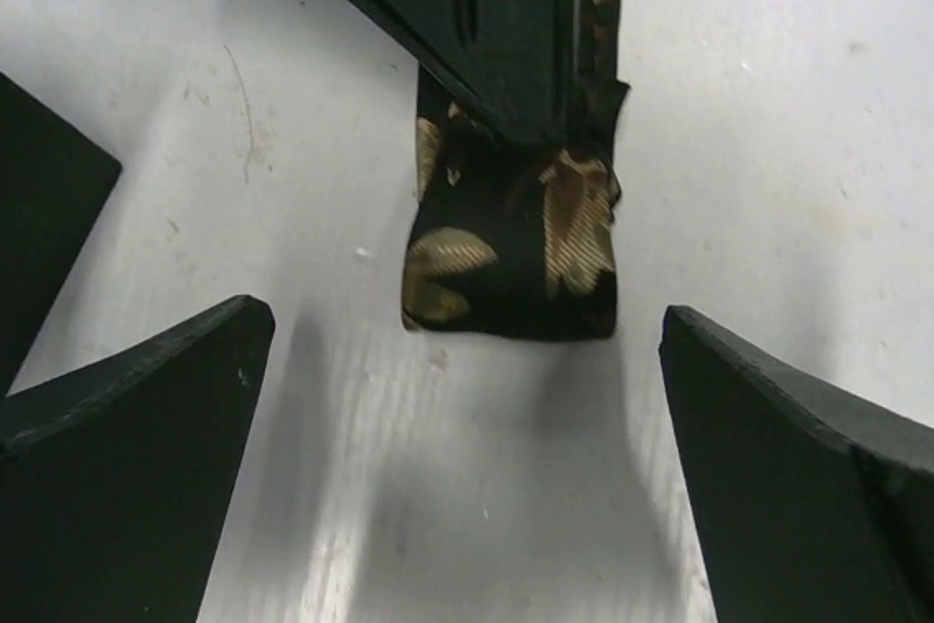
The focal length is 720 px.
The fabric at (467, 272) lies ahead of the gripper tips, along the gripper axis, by 0.8 cm.
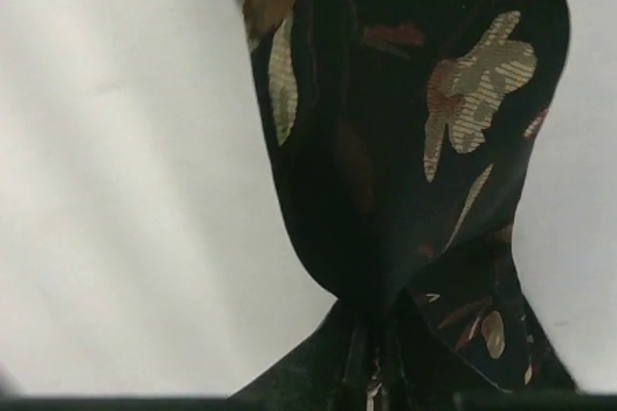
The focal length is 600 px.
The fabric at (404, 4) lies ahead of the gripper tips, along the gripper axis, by 1.5 cm.
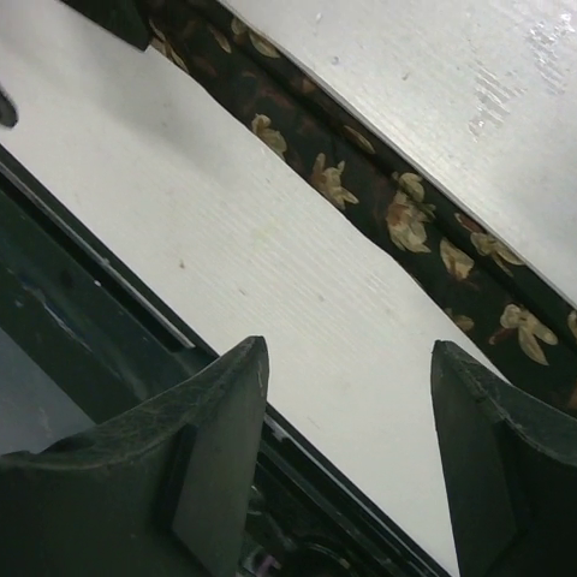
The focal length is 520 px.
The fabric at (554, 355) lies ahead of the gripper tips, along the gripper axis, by 5.4 cm.
